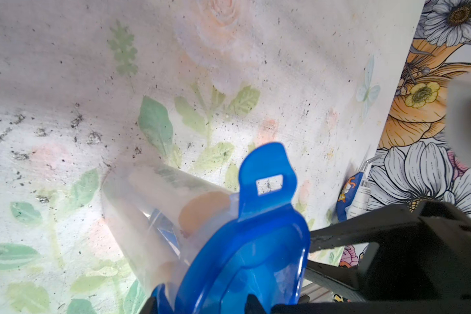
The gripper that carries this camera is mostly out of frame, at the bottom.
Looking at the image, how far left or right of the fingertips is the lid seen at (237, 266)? right by 1.3 centimeters
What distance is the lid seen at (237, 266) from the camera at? 9.1 centimeters
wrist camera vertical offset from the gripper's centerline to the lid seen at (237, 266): up by 1.9 centimeters
